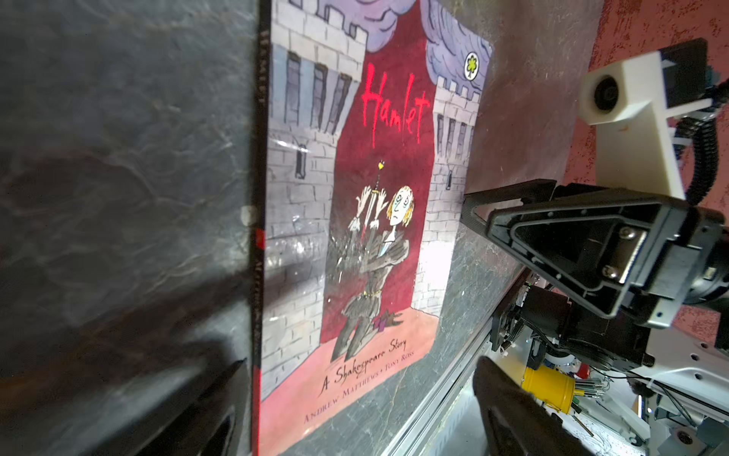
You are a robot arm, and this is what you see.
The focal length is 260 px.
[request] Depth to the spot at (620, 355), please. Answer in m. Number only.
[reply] 0.308
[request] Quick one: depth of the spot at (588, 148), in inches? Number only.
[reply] 21.9
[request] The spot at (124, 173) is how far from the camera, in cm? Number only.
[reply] 6.7
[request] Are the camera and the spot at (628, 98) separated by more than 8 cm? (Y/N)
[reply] Y
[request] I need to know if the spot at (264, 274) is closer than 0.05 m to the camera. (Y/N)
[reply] N
